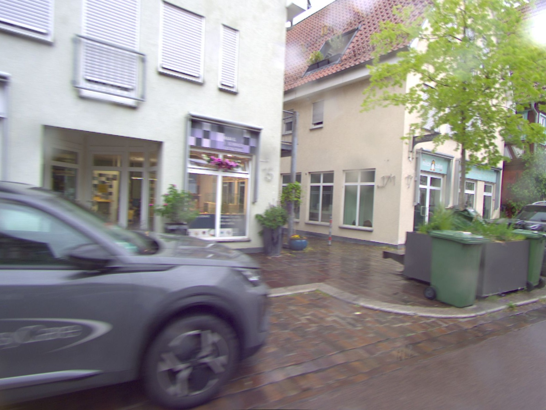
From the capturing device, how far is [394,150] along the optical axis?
10713 millimetres

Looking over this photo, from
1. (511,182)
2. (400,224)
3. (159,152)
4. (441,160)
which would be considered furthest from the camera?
(511,182)

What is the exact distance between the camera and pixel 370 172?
458 inches

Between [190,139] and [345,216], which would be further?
[345,216]

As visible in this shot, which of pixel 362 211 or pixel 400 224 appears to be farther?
pixel 362 211

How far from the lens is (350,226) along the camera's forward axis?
1196 centimetres

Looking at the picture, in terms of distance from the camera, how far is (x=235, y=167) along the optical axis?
826 centimetres

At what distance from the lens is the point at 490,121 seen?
5955 millimetres

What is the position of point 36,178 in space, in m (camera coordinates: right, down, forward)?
(-4.04, -0.43, 5.78)

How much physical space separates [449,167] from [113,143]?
11042 mm

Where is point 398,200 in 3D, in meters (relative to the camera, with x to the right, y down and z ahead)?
(3.97, -0.15, 10.61)

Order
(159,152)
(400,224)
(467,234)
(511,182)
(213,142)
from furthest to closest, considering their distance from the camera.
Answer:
(511,182) > (400,224) > (213,142) > (159,152) > (467,234)

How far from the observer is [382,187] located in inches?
434

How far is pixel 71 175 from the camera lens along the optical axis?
8.30 meters

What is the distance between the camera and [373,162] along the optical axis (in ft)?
37.1

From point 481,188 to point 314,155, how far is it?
24.2 feet

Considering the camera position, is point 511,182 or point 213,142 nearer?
point 213,142

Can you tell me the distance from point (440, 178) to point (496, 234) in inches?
281

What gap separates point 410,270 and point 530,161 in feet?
41.9

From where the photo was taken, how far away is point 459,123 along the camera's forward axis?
5.99 meters

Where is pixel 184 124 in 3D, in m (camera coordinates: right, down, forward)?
(-1.89, -1.64, 7.17)

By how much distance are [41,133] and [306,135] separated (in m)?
9.44

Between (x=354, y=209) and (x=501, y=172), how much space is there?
8837 mm
